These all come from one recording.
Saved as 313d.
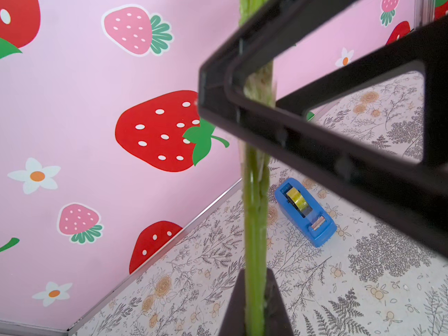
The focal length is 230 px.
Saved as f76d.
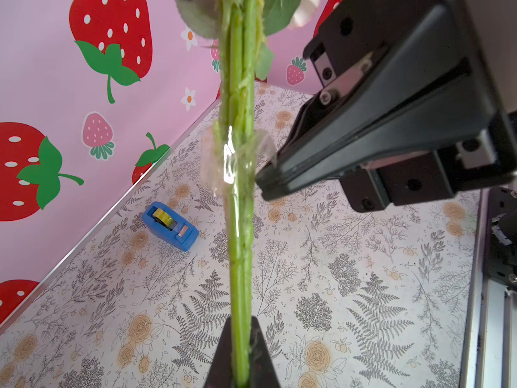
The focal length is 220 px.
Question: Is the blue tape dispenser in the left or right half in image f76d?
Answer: Left

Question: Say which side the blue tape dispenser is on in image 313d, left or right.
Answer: Right

